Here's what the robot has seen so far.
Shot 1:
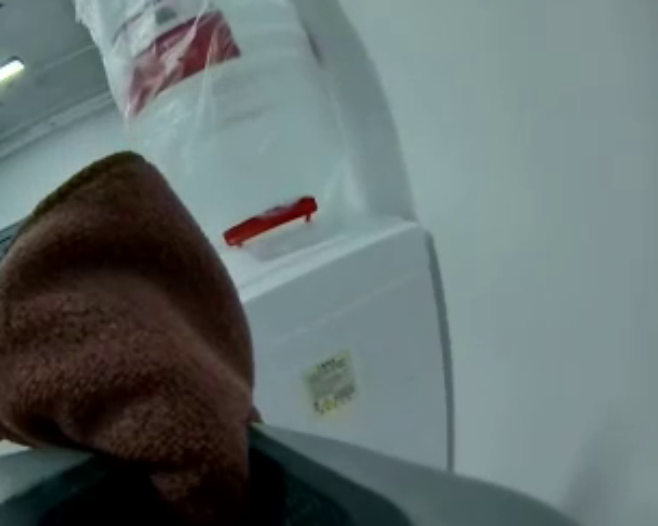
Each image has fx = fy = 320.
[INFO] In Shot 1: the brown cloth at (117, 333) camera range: 7 cm
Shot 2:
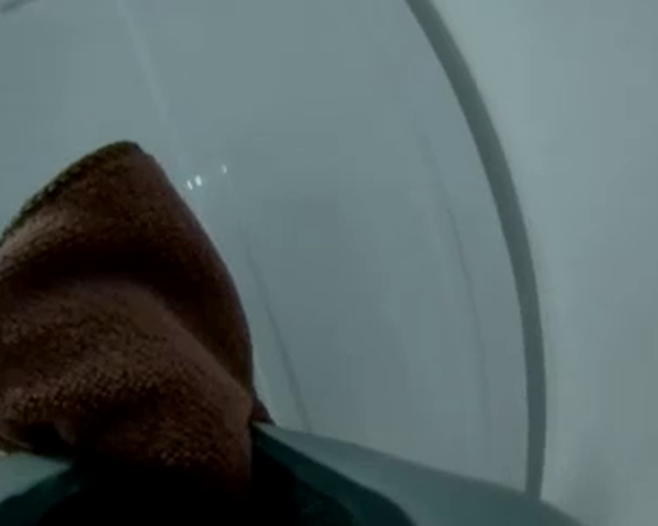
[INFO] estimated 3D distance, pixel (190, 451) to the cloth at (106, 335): 4 cm
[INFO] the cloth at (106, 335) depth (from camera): 7 cm
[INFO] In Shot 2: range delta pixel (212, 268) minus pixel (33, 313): 3 cm
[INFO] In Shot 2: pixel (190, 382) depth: 8 cm
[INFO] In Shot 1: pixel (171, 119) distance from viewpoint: 28 cm
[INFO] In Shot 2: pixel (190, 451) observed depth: 7 cm
